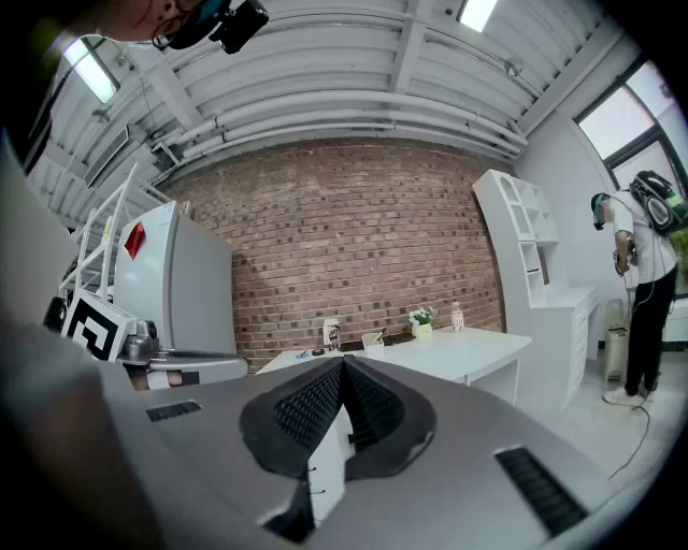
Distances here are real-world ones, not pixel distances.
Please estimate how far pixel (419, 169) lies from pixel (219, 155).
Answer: about 194.4cm
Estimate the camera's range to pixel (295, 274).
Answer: about 104.8cm
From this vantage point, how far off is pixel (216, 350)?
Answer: about 73.6cm
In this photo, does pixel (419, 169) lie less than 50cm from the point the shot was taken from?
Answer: nope
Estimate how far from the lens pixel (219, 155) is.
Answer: about 116.6cm
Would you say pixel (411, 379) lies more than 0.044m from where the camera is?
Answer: yep
